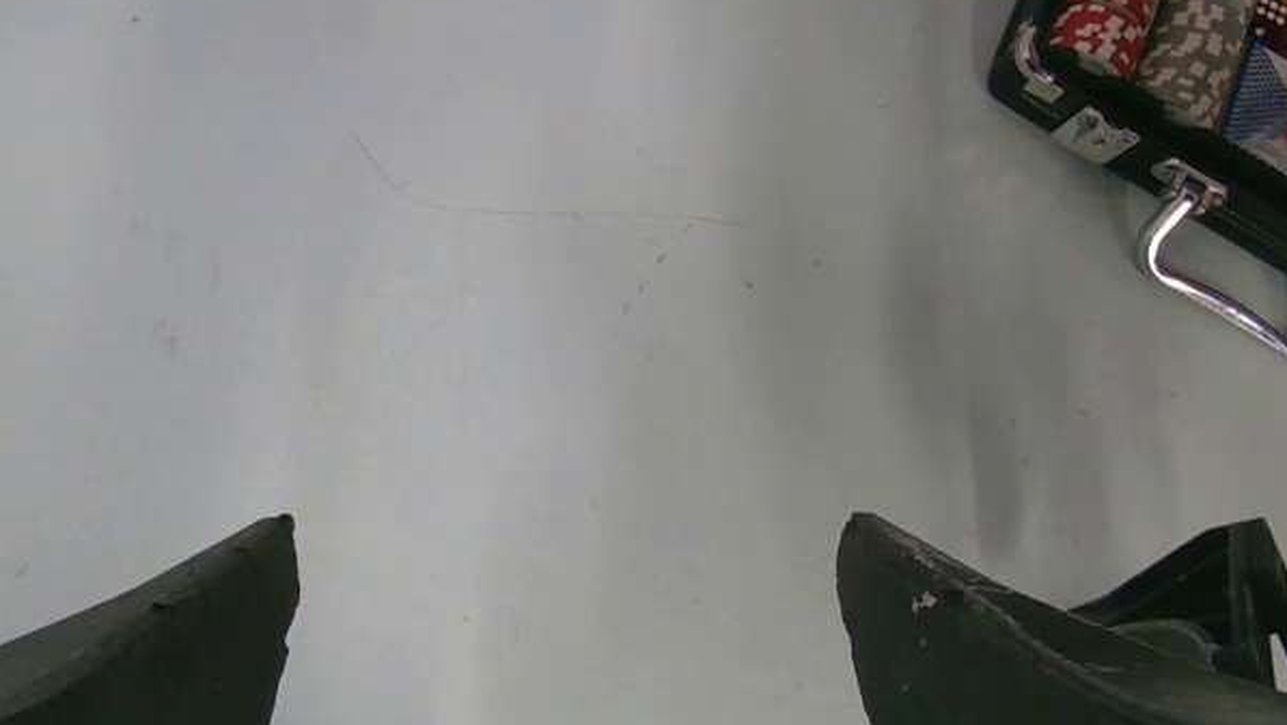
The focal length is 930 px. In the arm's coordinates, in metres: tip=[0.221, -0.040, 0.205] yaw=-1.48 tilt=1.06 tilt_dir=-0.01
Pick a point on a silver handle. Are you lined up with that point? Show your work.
Silver handle: at (1193, 193)
Where the gripper would land if lowered vertically: (474, 570)
Offset right in the image: about 0.305 m
Offset up in the image: about 0.160 m
Image right, in the arm's axes = (cos(yaw), sin(yaw)) = (cos(-1.48), sin(-1.48)) = (0.091, -0.996)
Image up, in the arm's axes = (-sin(yaw), cos(yaw)) = (0.996, 0.091)
Move = offset right * image right + offset up * image up = 0.305 * (0.091, -0.996) + 0.160 * (0.996, 0.091) = (0.187, -0.289) m
Goal = tip + move = (0.221, -0.040) + (0.187, -0.289) = (0.408, -0.329) m
Length of the move = sqrt(0.187^2 + (-0.289)^2) = 0.344 m
Lined up (within 0.02 m)? 0.344 >= 0.02, so no
